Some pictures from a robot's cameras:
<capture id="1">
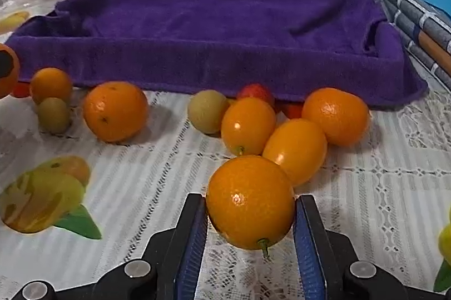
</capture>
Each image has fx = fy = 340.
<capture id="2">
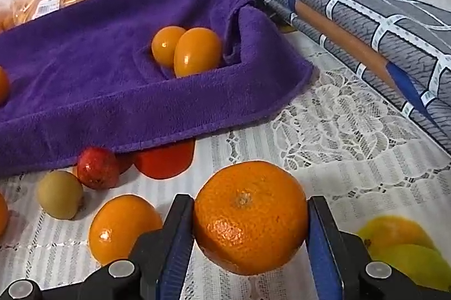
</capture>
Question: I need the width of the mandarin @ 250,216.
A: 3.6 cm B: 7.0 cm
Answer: A

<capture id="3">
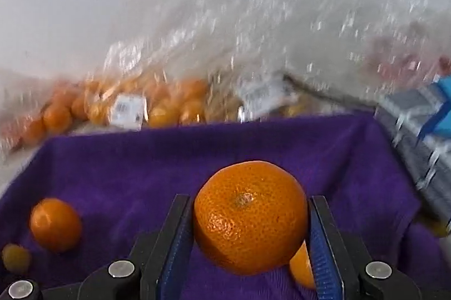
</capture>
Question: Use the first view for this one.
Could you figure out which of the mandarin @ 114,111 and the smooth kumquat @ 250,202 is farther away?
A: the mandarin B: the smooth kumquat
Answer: A

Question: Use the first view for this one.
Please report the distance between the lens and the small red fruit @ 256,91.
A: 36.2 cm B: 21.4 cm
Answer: B

